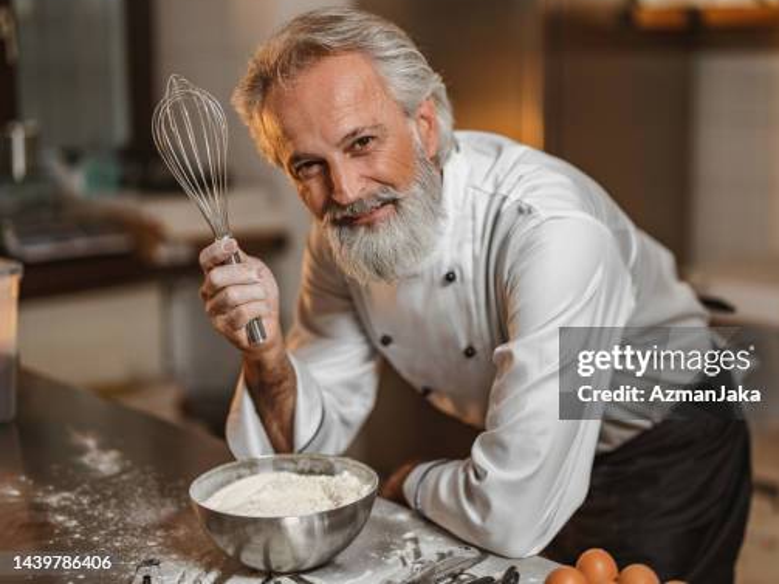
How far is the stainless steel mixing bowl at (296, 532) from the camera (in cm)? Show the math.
Edge pixels: (188, 491), (377, 491)
Actual size ≈ 20.0 cm
Size in pixels = 377 − 188 = 189 px
Focal length ≈ 1100 px
Depth = focal length × actual size ÷ size in pixels = 1100 × 20.0 ÷ 189 = 116.4 cm
